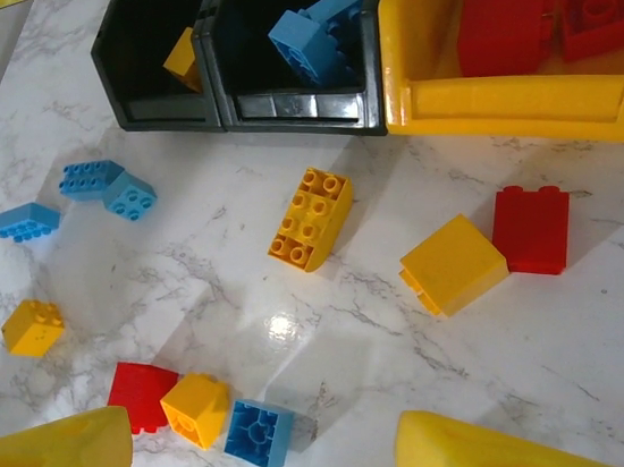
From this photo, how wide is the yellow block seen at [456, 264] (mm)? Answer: 41 millimetres
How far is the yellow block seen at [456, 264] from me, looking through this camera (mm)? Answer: 215 millimetres
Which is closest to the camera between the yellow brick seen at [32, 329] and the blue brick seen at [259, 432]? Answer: the blue brick
